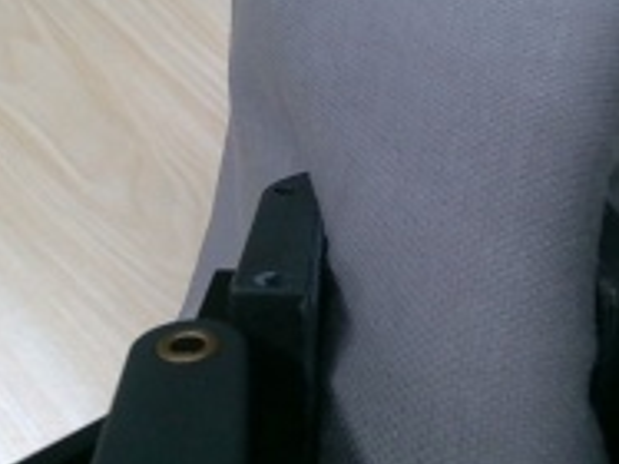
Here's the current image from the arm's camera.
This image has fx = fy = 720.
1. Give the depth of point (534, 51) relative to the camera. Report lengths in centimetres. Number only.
7.4
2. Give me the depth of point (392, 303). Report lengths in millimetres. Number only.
78
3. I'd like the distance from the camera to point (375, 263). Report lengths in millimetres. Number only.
80
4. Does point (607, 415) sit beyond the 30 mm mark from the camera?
yes
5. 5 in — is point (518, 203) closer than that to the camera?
yes
